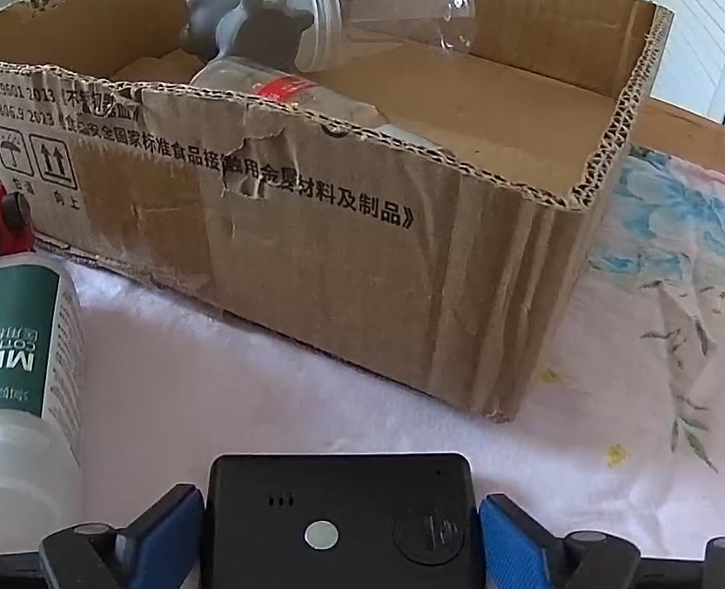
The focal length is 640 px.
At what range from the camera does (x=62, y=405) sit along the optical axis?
0.143 meters

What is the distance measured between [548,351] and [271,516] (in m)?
0.111

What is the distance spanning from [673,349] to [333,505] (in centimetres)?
13.7

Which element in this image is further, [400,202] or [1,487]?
[400,202]

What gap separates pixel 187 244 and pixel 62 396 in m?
0.062

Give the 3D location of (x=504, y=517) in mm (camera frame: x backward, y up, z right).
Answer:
(-119, -43, 28)

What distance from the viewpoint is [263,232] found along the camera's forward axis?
0.171 meters

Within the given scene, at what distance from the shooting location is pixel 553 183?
0.240 m

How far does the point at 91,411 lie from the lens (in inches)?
7.02

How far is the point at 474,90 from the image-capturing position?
0.319m

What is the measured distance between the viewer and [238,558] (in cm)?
12.6

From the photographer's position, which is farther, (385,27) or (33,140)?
(385,27)

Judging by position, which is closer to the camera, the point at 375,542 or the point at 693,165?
the point at 375,542

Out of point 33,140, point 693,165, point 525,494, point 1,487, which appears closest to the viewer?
point 1,487

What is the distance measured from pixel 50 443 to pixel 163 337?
0.075 meters

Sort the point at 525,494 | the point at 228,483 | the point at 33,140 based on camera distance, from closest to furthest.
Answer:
1. the point at 228,483
2. the point at 525,494
3. the point at 33,140

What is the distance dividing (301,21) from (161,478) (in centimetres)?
20.2

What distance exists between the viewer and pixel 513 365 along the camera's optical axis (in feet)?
0.515

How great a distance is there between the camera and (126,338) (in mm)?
199

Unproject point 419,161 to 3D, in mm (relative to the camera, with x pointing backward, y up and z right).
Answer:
(-135, 28, 12)

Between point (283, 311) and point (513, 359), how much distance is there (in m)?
0.069

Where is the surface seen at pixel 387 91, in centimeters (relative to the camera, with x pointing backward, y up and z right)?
(-31.0, 10.0, 1.3)

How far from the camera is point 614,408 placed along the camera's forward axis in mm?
187
